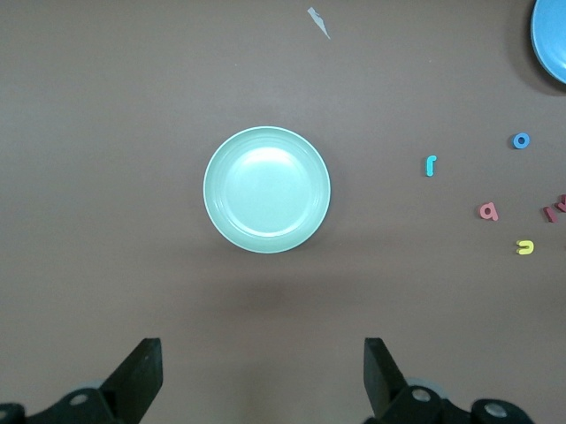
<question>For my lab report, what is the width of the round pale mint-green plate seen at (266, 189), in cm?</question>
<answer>19.6cm</answer>
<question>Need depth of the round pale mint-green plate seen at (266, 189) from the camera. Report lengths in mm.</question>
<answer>550mm</answer>
